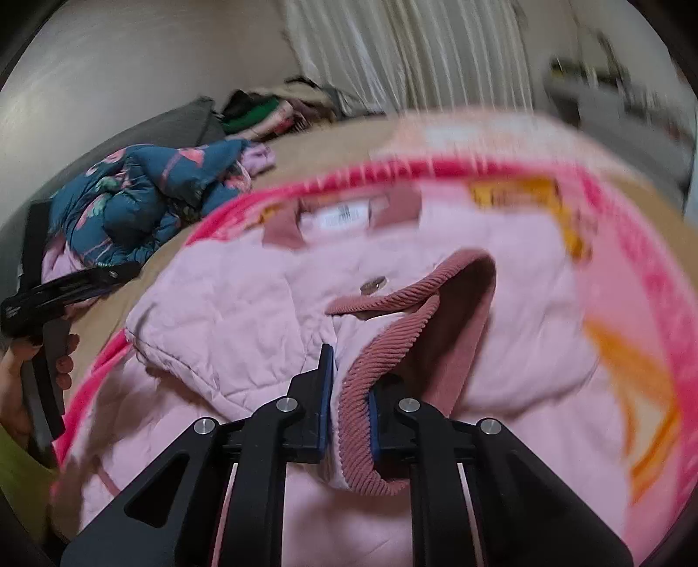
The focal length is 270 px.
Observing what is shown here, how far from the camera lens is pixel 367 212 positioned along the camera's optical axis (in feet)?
1.207

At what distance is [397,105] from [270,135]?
118.8 cm

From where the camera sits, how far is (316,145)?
41.93 inches

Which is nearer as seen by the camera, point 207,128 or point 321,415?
point 321,415

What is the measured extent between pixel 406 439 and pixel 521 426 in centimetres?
11.8

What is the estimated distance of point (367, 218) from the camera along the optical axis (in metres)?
0.356

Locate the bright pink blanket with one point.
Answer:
(632, 244)

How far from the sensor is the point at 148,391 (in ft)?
0.734

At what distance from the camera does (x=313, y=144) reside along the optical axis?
3.583 feet

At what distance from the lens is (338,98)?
204.3 cm

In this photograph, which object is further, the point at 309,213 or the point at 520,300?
the point at 309,213

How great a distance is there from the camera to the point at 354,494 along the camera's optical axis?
0.121m

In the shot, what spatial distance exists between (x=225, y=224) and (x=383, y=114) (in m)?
2.090

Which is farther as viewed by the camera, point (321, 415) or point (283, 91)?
point (283, 91)

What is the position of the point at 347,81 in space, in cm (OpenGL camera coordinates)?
(0.9, 194.3, -198.8)

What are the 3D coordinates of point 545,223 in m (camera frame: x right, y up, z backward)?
(0.197, 0.062, -0.206)

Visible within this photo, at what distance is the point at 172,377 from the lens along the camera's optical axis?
231 millimetres

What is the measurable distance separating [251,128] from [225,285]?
1.955 meters

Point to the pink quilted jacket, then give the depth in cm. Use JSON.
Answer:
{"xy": [243, 305], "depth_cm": 20.8}
